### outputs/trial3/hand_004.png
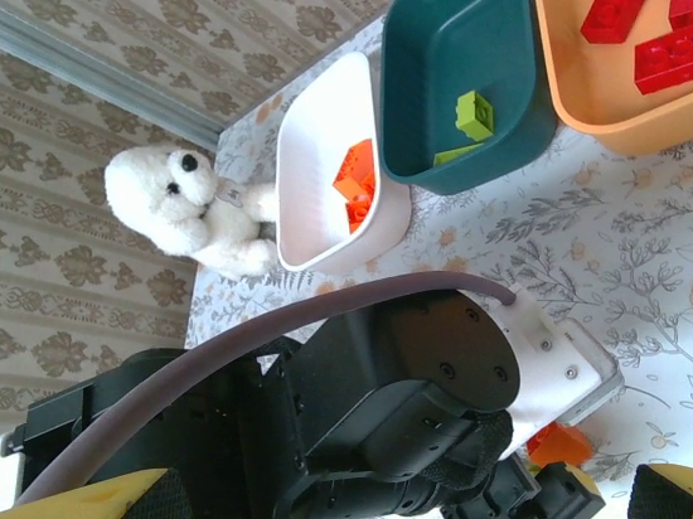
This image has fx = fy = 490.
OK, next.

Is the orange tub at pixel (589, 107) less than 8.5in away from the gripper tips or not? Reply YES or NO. NO
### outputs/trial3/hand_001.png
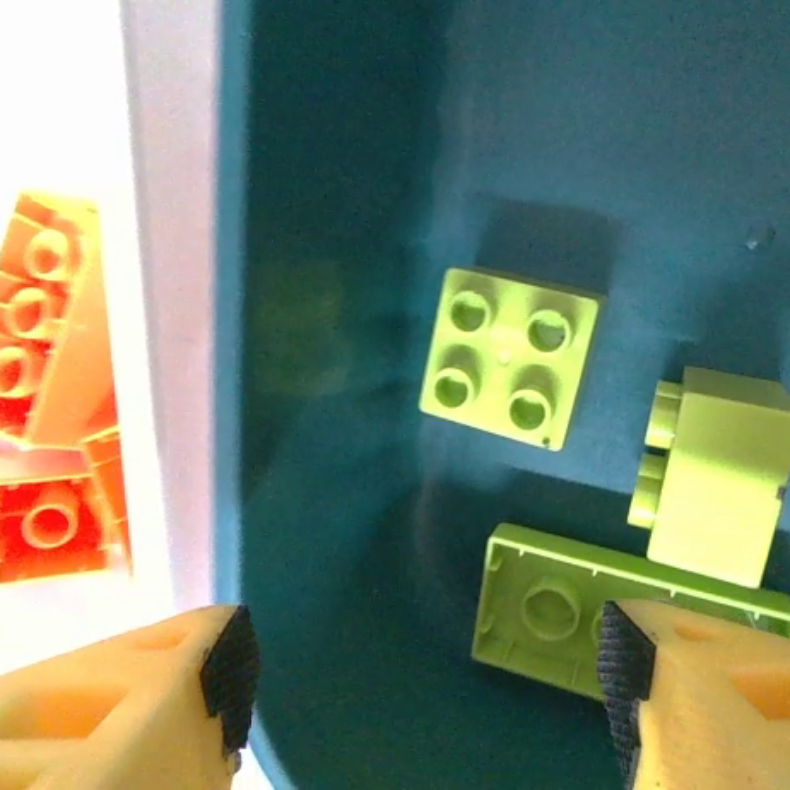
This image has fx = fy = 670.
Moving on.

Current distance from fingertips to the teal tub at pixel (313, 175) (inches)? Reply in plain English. I estimate 3.0in.
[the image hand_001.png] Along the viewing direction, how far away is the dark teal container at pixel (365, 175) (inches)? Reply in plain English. Approximately 5.1in.
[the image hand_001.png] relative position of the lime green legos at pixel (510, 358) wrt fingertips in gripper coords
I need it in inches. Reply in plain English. Move the gripper 0.7in to the right, 0.8in up and 2.1in forward.
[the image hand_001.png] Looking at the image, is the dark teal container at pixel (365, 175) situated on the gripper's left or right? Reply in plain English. Confirmed: left.
